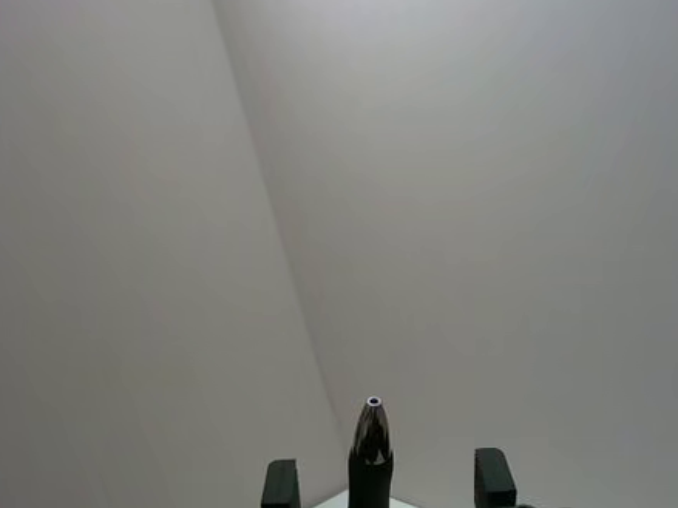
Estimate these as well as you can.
Input: Which sits closer to the camera, the spot at (515, 420) or the spot at (315, 246), in this frame?
Output: The spot at (515, 420).
Input: Measure how far the spot at (30, 403) and the spot at (315, 246) are from each other.
Output: 43.1 centimeters.
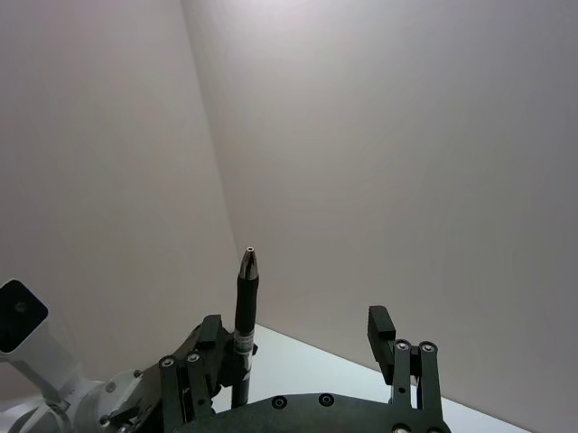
Input: Which sits closer to the camera, the spot at (531, 180) or the spot at (318, 389), in this frame?
Output: The spot at (531, 180).
Input: Measure how far the spot at (318, 389) and the spot at (122, 53) are from each other.
Output: 78.7 centimeters.
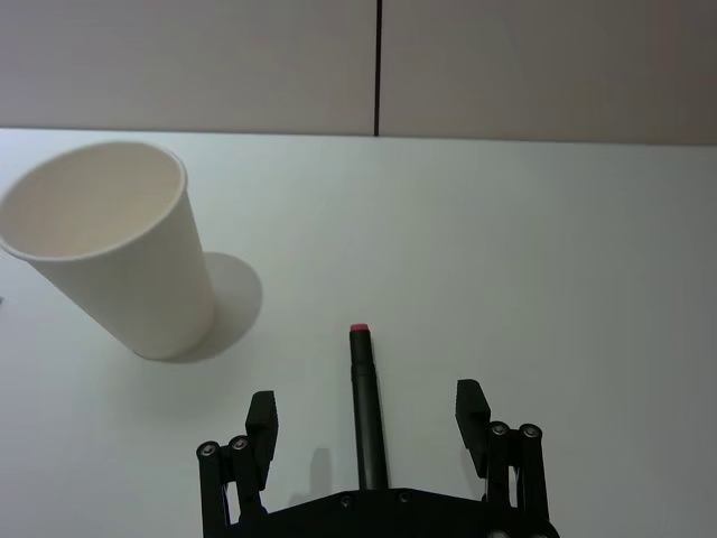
Input: Which sits closer to the camera, the spot at (670, 181) or the spot at (578, 457), in this frame?
Output: The spot at (578, 457).
Input: Measure how far the spot at (517, 29) and the red-tipped pen seen at (364, 364) are from each other.
Output: 29.0 centimeters.
